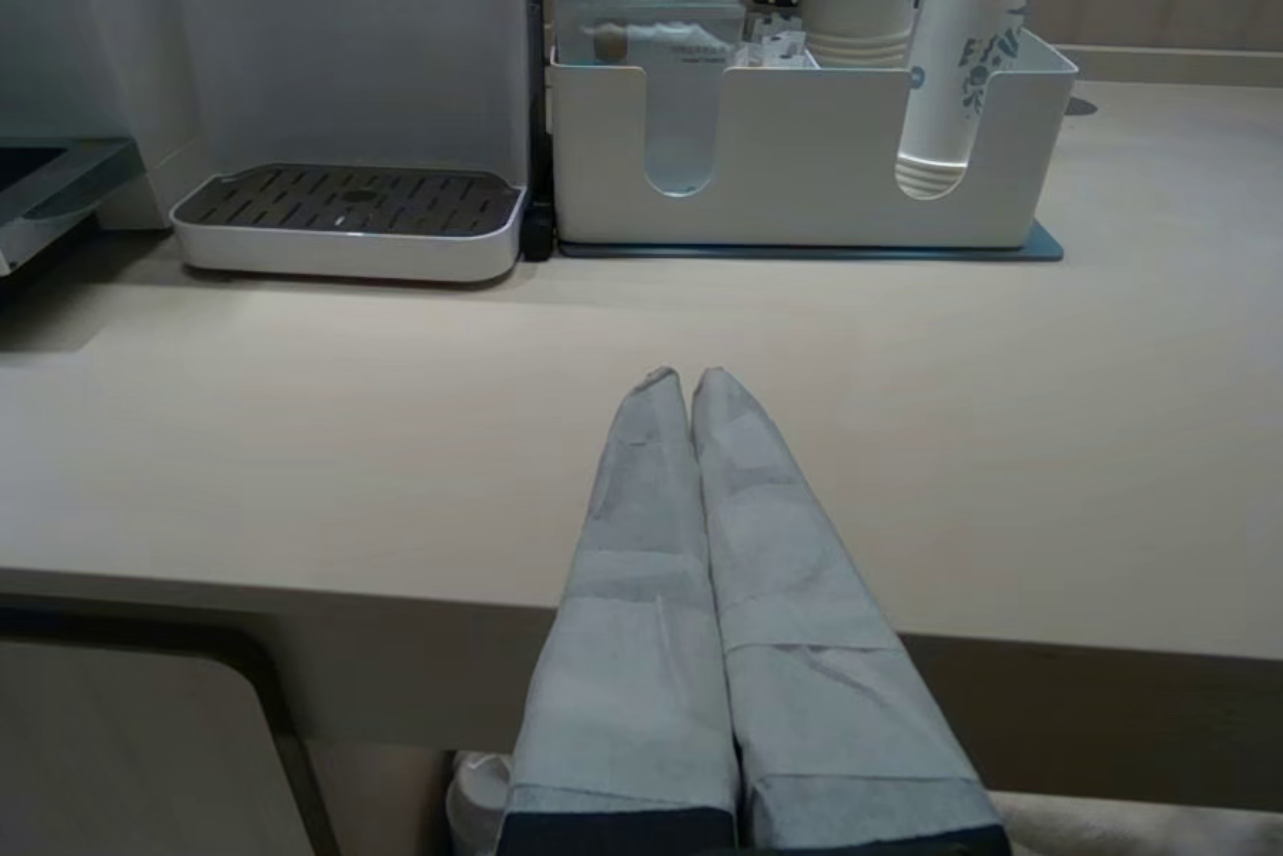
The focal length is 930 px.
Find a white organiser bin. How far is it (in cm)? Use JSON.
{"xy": [800, 190], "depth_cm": 52.2}
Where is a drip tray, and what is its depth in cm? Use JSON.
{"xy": [281, 218], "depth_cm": 50.8}
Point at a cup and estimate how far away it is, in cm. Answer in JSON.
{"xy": [971, 19], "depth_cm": 48.0}
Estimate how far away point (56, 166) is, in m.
0.484
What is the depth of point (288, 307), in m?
0.487
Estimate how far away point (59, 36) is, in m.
0.483
